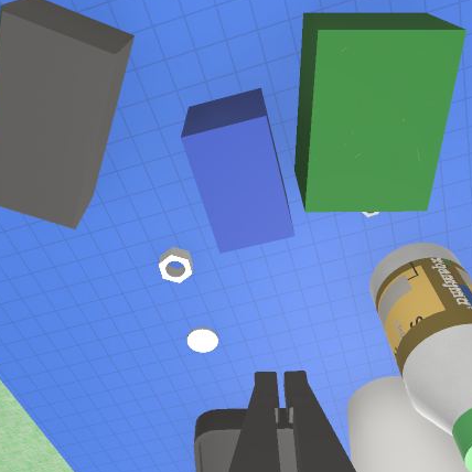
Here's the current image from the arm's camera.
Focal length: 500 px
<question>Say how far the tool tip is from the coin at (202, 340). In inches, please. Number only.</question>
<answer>6.2</answer>
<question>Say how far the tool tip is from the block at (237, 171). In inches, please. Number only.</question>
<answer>3.5</answer>
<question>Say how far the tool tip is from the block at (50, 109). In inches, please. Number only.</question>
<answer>5.2</answer>
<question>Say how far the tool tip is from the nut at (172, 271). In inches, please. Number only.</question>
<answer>5.3</answer>
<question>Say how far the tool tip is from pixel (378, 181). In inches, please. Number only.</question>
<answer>3.8</answer>
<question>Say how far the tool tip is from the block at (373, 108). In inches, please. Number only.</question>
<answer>4.2</answer>
